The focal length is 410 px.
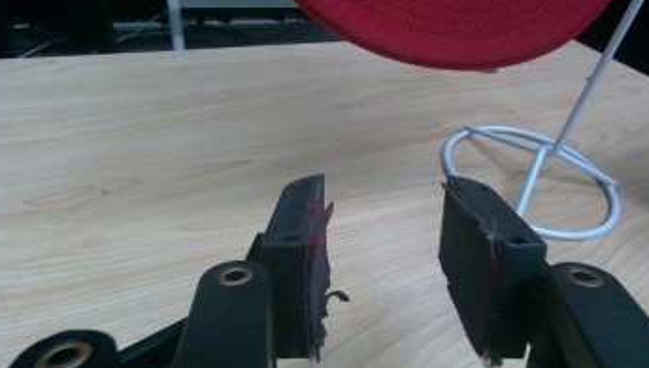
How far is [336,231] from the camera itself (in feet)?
0.820

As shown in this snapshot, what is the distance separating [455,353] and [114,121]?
28.1cm

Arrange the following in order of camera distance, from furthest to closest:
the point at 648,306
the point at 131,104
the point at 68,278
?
the point at 131,104
the point at 648,306
the point at 68,278

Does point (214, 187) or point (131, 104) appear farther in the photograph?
point (131, 104)

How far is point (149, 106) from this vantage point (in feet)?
1.101

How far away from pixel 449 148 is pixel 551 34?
0.166 metres

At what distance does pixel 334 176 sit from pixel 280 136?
61mm

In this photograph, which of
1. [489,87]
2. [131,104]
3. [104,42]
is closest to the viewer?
[131,104]

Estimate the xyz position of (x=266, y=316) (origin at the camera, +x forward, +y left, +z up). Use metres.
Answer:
(0.063, 0.009, -0.020)

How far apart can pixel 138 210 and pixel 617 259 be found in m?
0.303

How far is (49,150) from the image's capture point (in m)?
0.281

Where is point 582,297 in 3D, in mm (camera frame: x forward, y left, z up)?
(61, -40, -18)

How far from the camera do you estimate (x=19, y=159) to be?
27.0 centimetres

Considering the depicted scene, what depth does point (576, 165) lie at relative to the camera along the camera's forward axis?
310 mm

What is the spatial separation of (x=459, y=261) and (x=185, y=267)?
0.166 meters

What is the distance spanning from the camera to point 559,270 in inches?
2.69

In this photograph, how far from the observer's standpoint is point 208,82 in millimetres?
379

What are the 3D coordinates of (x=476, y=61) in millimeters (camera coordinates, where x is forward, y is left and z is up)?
(165, -62, 50)

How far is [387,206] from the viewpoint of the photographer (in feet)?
0.894

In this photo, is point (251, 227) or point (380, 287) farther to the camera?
point (251, 227)

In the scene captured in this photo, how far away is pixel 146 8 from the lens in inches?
73.93

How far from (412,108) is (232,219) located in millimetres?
214

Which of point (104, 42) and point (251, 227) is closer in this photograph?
point (251, 227)
